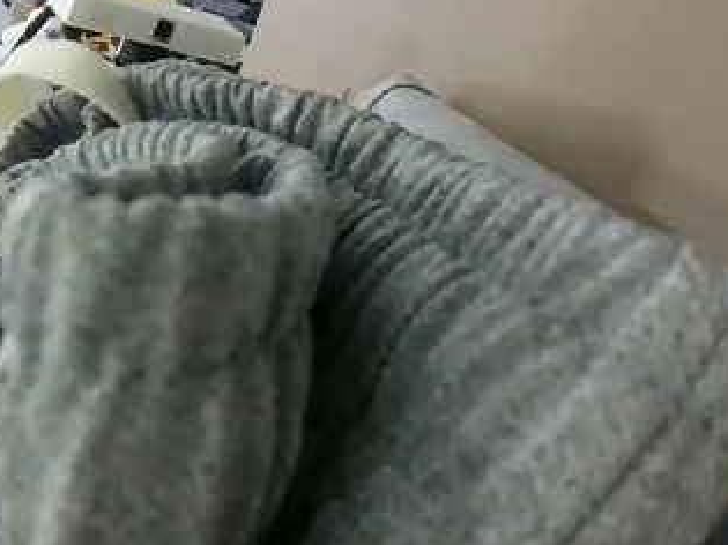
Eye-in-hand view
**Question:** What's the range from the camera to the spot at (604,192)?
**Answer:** 186 millimetres

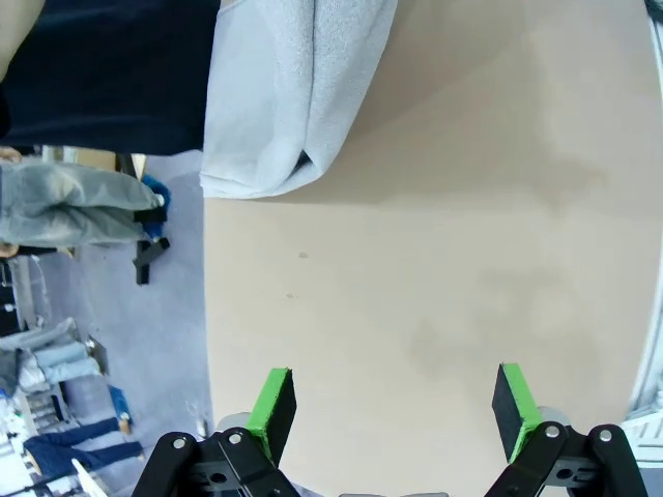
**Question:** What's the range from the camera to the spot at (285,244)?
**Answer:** 469 millimetres

